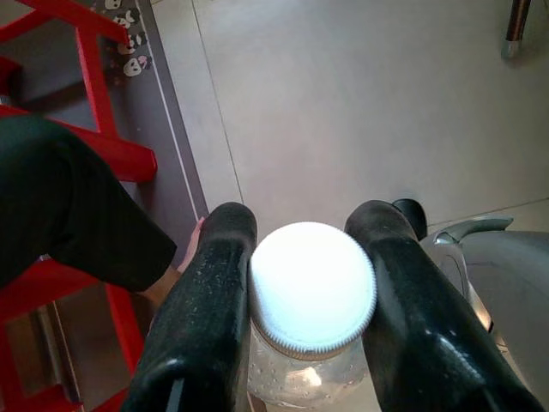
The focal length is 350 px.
### If you measured from the camera, would the spot at pixel [503, 209] or the white lid at [313, 296] be closer?
the white lid at [313, 296]

### Estimate the distance from the camera to the spot at pixel [48, 178].
~33.3 cm

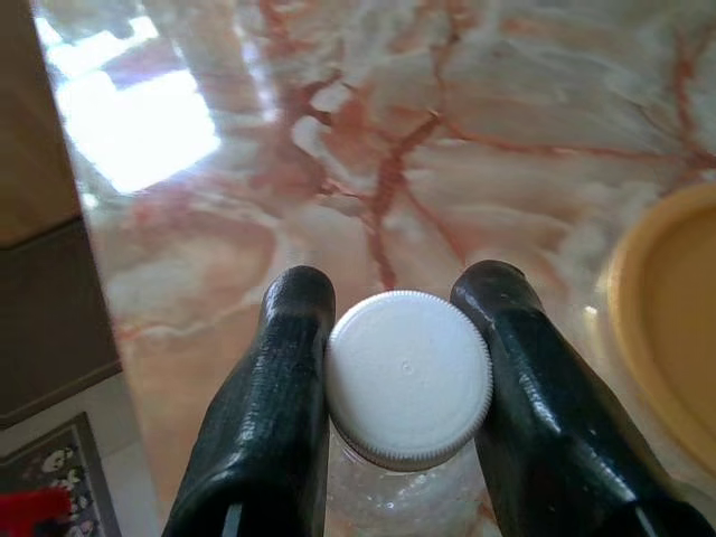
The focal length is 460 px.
### If you measured from the camera, would the spot at pixel [687, 73] or the spot at pixel [132, 33] be closer?
the spot at pixel [687, 73]

### Estimate the distance from the camera to the spot at pixel [93, 94].
~31.5 cm

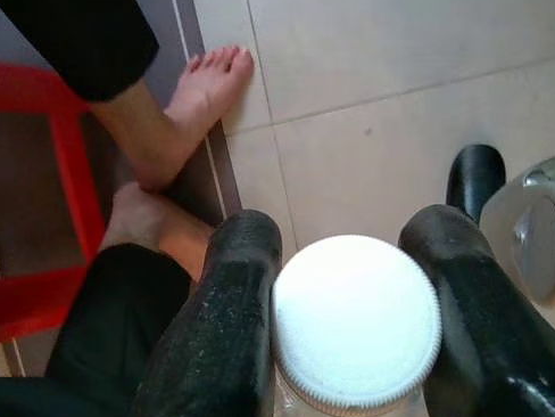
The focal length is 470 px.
### If you measured from the camera, would the white lid at [356, 321] or the red stool at [75, 168] be closer?
the white lid

### Estimate the distance from the camera to the spot at pixel [101, 254].
~51.7 cm

